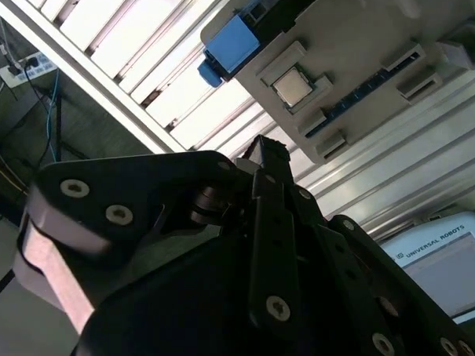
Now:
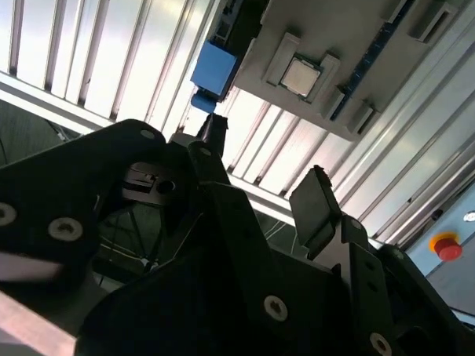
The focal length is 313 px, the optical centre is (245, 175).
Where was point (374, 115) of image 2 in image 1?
[343, 146]
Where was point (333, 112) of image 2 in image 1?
[310, 130]
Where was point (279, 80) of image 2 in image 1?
[273, 82]
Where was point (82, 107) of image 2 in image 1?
[58, 27]
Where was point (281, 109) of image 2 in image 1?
[263, 110]
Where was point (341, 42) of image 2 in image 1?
[339, 70]
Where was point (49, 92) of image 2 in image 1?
out of view
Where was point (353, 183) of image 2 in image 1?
hidden
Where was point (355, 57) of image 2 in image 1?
[346, 88]
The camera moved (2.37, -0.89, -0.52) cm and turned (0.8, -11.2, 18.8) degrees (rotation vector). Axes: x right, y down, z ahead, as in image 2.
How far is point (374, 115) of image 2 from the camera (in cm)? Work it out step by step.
Match in image 1: (343, 146)
Lens distortion: small
With the camera's turn undone = (343, 146) rotated by (-0.8, 11.2, -18.8) degrees = (398, 105)
Disparity in x = 398 - 374 = 24 px
Pixels from centre = 398 - 245 = 153 px
Depth = (focal length · move right - pixels from centre · move ahead) / disparity = (313 · 2.37 - 153 · (-0.52)) / 24 = (741.81 - (-79.56)) / 24 = 821.37 / 24 = 34.2 cm
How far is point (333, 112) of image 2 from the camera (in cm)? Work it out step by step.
Match in image 1: (310, 130)
Lens distortion: small
With the camera's turn undone = (310, 130) rotated by (-0.8, 11.2, -18.8) degrees = (357, 102)
Disparity in x = 357 - 333 = 24 px
Pixels from centre = 357 - 245 = 112 px
Depth = (focal length · move right - pixels from centre · move ahead) / disparity = (313 · 2.37 - 112 · (-0.52)) / 24 = (741.81 - (-58.24)) / 24 = 800.05 / 24 = 33.3 cm
